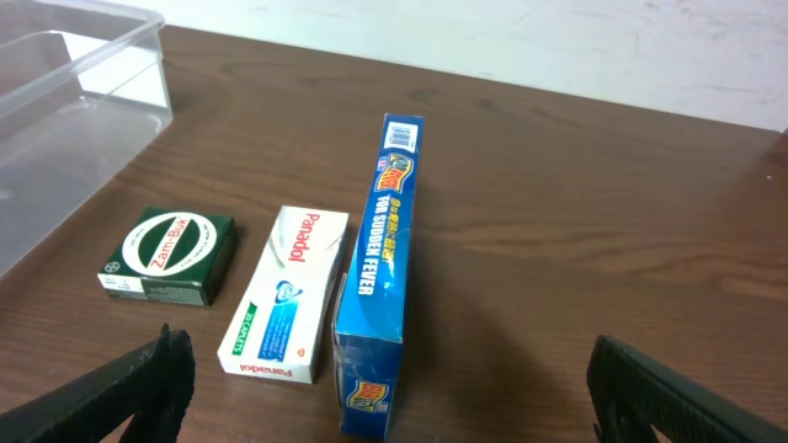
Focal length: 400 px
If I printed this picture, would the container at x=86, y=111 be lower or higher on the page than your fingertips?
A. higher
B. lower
A

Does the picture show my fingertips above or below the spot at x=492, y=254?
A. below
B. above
A

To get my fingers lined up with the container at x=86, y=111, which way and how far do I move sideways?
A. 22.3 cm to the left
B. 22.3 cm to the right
A

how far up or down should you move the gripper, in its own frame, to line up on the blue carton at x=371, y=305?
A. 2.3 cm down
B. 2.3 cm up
A

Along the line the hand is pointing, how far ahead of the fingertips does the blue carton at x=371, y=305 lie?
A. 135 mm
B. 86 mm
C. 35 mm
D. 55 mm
D

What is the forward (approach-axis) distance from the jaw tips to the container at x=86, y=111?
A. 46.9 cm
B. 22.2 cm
B

